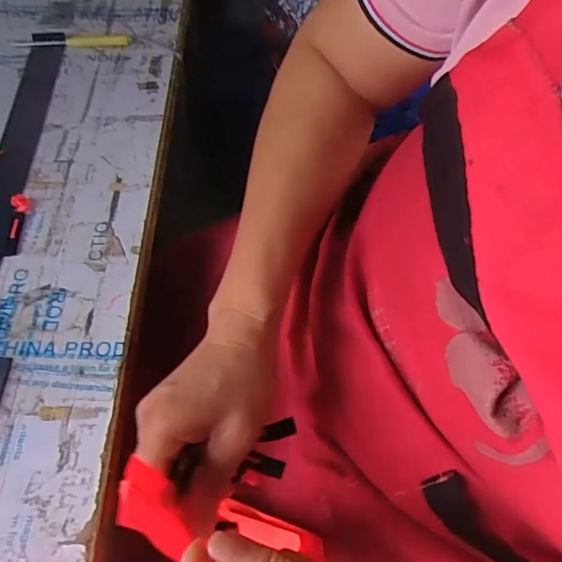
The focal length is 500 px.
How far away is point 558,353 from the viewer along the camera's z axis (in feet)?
0.637

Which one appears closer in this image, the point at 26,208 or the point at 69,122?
the point at 26,208

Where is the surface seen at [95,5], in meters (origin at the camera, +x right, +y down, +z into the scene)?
(-0.227, -0.337, 0.611)

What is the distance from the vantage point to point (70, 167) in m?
0.487

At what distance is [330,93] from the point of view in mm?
351

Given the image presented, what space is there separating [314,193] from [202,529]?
0.220 metres

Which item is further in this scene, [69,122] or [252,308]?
[69,122]

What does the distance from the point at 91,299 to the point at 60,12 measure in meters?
0.399

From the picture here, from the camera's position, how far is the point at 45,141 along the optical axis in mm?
508

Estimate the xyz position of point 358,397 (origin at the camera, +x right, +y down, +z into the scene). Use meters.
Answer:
(0.054, 0.082, 0.349)

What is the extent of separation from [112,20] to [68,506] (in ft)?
1.758

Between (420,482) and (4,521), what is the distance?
276 millimetres

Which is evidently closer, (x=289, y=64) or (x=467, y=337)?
(x=467, y=337)

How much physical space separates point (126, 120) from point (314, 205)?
0.277 metres

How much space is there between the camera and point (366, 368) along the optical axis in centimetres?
34.2

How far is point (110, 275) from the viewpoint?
0.429 meters

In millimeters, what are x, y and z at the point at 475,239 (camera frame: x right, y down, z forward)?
(83, -18, 214)

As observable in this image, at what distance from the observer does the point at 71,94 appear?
0.538 metres

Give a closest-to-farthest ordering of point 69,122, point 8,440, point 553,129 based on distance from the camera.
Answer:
1. point 553,129
2. point 8,440
3. point 69,122

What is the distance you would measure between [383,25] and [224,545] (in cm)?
28.7

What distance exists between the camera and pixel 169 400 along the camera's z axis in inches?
10.80

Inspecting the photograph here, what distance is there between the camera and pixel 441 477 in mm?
304

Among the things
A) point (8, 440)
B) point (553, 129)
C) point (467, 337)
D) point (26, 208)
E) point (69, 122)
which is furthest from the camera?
point (69, 122)
